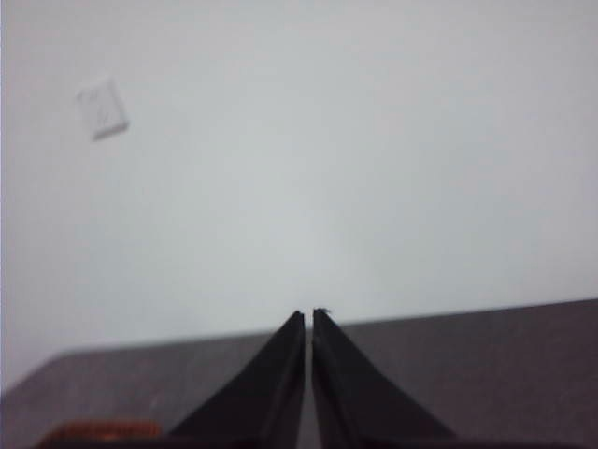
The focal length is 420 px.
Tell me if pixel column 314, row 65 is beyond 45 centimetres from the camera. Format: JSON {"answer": true}
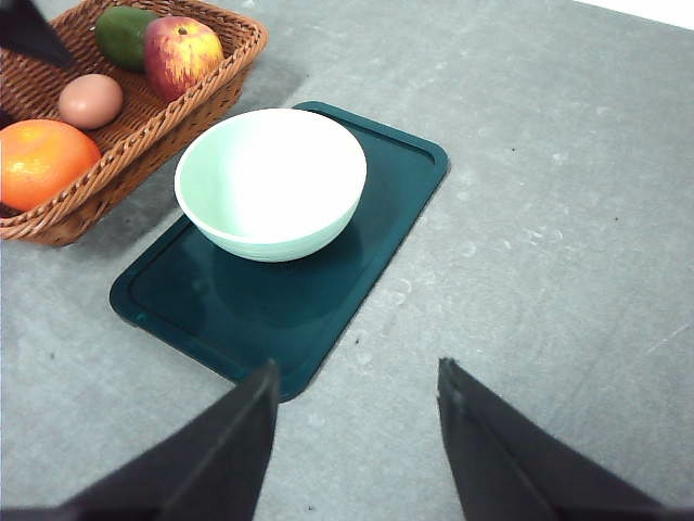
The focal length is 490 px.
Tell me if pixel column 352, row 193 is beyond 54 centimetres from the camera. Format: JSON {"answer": false}
